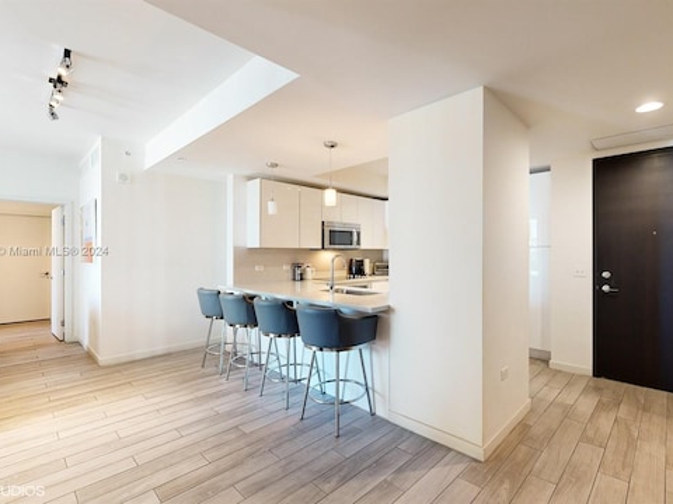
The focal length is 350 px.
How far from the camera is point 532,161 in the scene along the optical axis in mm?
3714

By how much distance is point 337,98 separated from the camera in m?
2.38

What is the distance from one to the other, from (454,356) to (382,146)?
2.13 meters

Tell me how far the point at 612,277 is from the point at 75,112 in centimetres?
558

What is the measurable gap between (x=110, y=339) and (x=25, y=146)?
2741 millimetres

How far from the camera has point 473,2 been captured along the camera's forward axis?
1.41 meters

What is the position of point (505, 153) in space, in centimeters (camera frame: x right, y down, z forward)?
(123, -71, 236)

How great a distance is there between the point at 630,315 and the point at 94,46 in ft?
16.3

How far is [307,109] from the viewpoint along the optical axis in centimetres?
258

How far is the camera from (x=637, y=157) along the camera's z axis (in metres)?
3.06

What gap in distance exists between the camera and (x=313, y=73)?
6.82 feet

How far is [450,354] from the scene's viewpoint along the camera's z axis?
2271 mm

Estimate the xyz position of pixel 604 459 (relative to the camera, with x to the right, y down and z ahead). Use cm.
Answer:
(174, 134, 203)

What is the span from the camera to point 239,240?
4.71m

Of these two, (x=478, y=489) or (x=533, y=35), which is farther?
(x=478, y=489)

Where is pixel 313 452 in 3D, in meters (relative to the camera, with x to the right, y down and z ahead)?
(-0.14, 1.35, 2.36)

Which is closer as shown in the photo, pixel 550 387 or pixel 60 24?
pixel 60 24

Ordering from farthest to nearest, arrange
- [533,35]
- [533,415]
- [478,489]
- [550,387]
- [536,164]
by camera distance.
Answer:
[536,164], [550,387], [533,415], [478,489], [533,35]

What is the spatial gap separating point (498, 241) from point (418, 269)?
0.59 meters

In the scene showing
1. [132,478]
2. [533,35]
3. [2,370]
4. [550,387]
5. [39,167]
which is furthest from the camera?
[39,167]

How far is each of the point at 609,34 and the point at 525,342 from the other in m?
2.16

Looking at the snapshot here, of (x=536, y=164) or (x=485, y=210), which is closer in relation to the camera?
(x=485, y=210)

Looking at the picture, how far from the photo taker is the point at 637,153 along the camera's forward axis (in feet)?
10.0
